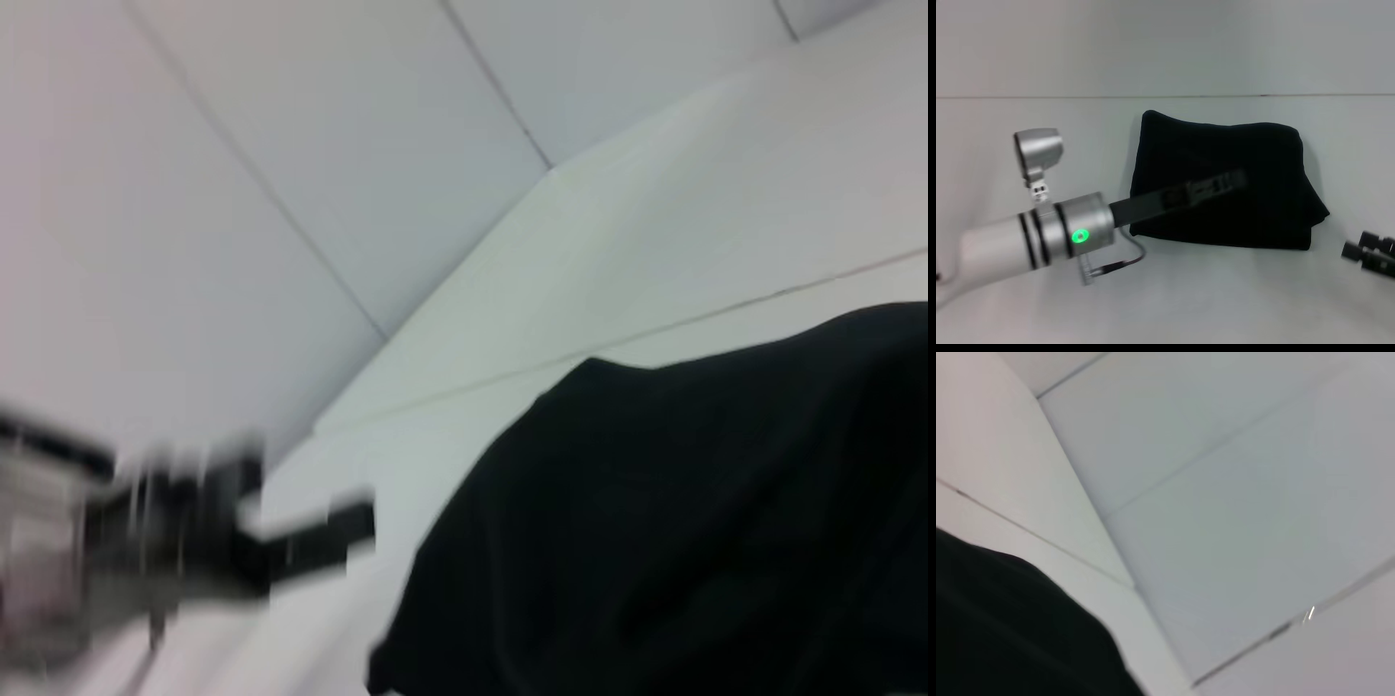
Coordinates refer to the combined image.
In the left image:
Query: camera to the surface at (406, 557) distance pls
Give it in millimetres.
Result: 555 mm
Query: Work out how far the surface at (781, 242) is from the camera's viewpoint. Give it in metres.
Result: 0.583 m
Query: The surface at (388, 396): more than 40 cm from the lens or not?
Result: Yes
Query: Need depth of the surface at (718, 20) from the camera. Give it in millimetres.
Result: 1047 mm
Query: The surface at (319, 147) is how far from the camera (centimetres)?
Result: 110.4 cm
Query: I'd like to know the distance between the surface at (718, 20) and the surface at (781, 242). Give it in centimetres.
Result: 56.9 cm
